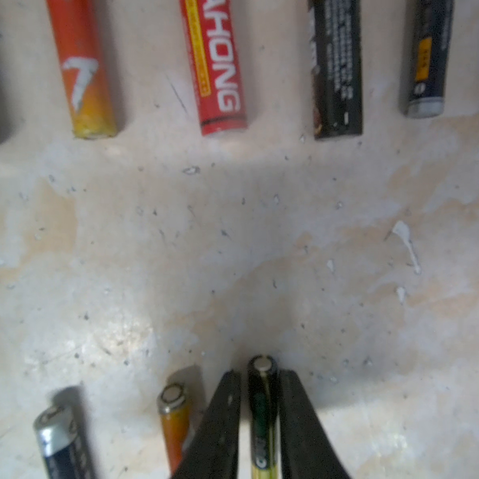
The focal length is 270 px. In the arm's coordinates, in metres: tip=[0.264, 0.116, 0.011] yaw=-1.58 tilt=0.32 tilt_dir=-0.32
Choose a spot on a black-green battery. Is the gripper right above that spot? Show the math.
Black-green battery: at (263, 419)
Going straight down, the gripper lands at: (261, 390)
Offset right in the picture: about 0.000 m
Offset up in the picture: about -0.006 m
Picture right, in the arm's axes = (cos(yaw), sin(yaw)) = (cos(-1.58), sin(-1.58)) = (-0.009, -1.000)
Picture up, in the arm's axes = (-sin(yaw), cos(yaw)) = (1.000, -0.009)
Move = offset right * picture right + offset up * picture up = 0.000 * (-0.009, -1.000) + (-0.006) * (1.000, -0.009) = (-0.006, 0.000) m
Goal = tip + move = (0.264, 0.116) + (-0.006, 0.000) = (0.258, 0.116) m
Distance to move = sqrt((-0.006)^2 + 0.000^2) = 0.006 m
Lined up (within 0.02 m)? 0.006 < 0.02, so yes
